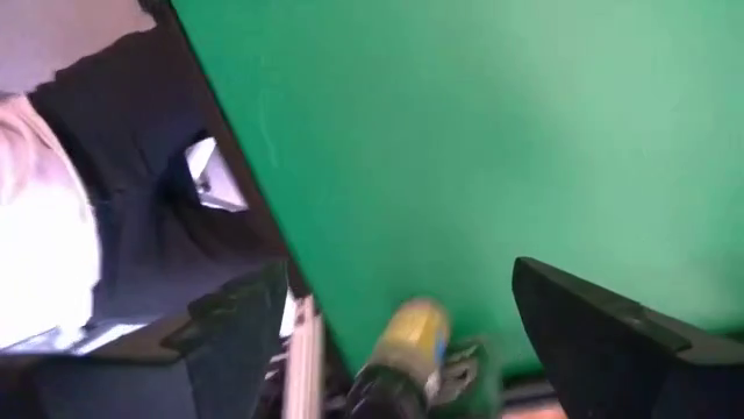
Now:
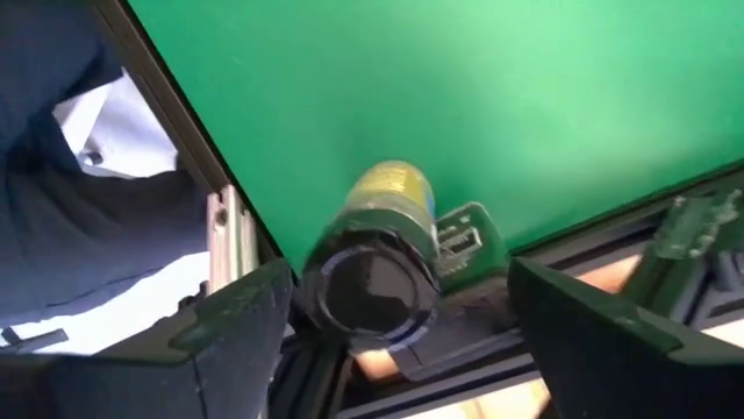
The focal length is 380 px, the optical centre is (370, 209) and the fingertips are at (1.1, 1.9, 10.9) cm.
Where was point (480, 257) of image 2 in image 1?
[467, 395]
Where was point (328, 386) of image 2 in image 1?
out of view
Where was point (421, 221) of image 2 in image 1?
[426, 371]
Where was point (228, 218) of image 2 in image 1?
[305, 322]
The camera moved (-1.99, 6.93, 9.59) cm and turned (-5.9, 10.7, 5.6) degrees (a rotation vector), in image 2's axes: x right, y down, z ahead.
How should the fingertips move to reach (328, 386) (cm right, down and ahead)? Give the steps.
Same point in image 1: out of view, so can't triangulate
Estimated depth ≈ 21.0 cm
Right of the camera = (x - centre x) · depth / focal length = (328 - 370) · 21.0 / 380 = -2.3 cm
Down from the camera = (y - centre y) · depth / focal length = (386 - 209) · 21.0 / 380 = 9.8 cm
Offset = (right, down, depth) - fingertips = (-2.3, 9.8, 21.0) - (1.1, 1.9, 10.9) = (-3.4, 7.9, 10.1) cm
Between the fingers? no
